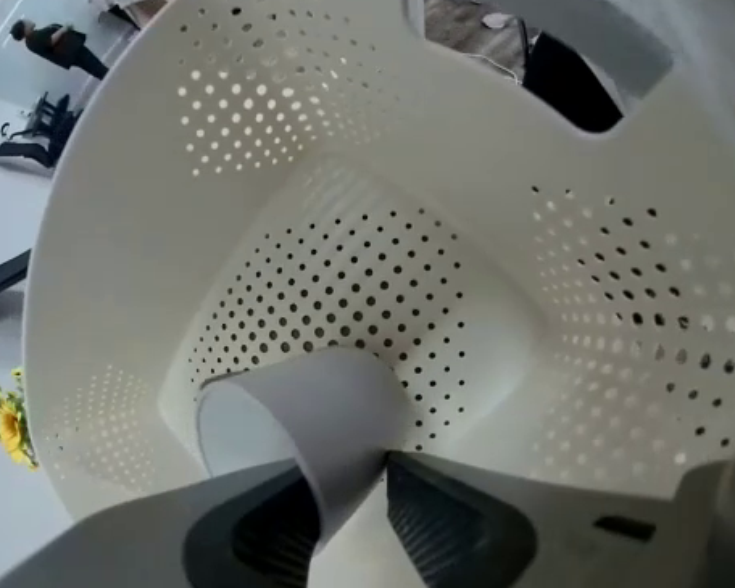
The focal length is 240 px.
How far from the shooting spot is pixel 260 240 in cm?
22.1

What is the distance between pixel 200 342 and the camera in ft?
0.725

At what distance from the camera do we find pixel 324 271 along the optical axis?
206 mm

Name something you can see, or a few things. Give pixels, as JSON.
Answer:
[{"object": "white cup", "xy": [298, 408]}, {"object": "basket floor", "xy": [363, 269]}]

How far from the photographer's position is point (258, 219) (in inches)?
8.84

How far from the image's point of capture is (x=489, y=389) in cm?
17.3

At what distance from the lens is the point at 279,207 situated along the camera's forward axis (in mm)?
222
